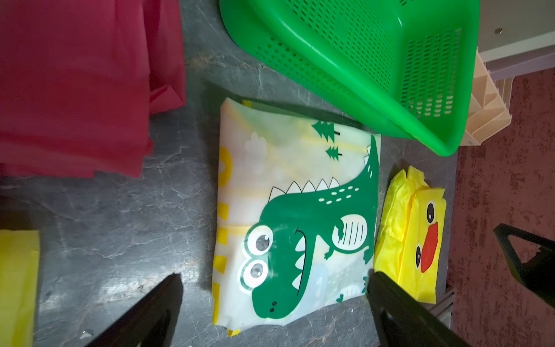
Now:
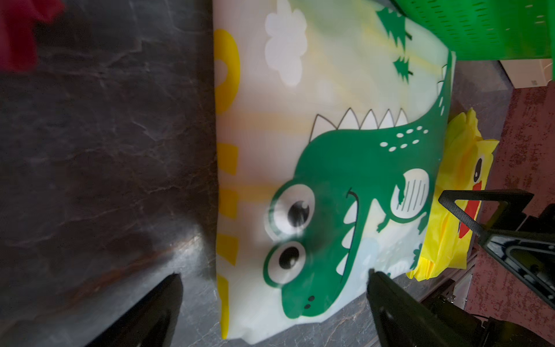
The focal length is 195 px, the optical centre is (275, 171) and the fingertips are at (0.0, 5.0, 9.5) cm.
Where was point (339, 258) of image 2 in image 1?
[294, 276]
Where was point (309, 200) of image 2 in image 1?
[269, 235]
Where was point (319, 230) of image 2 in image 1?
[277, 254]
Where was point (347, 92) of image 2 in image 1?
[292, 172]
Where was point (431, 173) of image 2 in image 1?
[367, 217]
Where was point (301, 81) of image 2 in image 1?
[263, 171]
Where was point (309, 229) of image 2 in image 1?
[270, 253]
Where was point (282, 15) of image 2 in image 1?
[254, 141]
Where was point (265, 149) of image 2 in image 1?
[243, 206]
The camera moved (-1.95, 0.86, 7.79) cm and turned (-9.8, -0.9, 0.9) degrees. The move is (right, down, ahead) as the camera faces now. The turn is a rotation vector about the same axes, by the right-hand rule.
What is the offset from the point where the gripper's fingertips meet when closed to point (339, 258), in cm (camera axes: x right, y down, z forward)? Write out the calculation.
Same point in image 1: (294, 276)
Lens distortion: small
Without the rotation = (294, 276) rotated by (9.8, 0.9, -0.9) degrees = (297, 236)
Parallax in x = 297 - 339 = -42 px
Pixels from centre = 297 - 275 = 22 px
Depth = (focal length * move right - pixels from centre * move ahead) / parallax = (195 * (-1.95) - 22 * 7.79) / (-42) = (-380.25 - 171.38) / (-42) = -551.63 / (-42) = 13.1 cm
Right of the camera ~ 4.3 cm
Down from the camera ~ 5.5 cm
Offset = (right, down, depth) - fingertips = (4.3, 5.5, 13.1) - (0.0, 5.0, 9.5) = (4.3, 0.5, 3.6) cm
Would the fingertips close on that exact spot? no
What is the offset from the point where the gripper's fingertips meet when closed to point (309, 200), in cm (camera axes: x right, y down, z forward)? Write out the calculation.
Same point in image 1: (269, 235)
Lens distortion: small
Without the rotation = (269, 235) rotated by (9.8, 0.9, -0.9) degrees = (273, 200)
Parallax in x = 273 - 309 = -36 px
Pixels from centre = 273 - 275 = -2 px
Depth = (focal length * move right - pixels from centre * move ahead) / parallax = (195 * (-1.95) - (-2) * 7.79) / (-36) = (-380.25 - (-15.58)) / (-36) = -364.67 / (-36) = 10.1 cm
Right of the camera = (x - centre x) * depth / focal length = (309 - 275) * 10.1 / 195 = 1.8 cm
Down from the camera = (y - centre y) * depth / focal length = (200 - 171) * 10.1 / 195 = 1.5 cm
Offset = (right, down, depth) - fingertips = (1.8, 1.5, 10.1) - (0.0, 5.0, 9.5) = (1.8, -3.5, 0.6) cm
Would the fingertips close on that exact spot? no
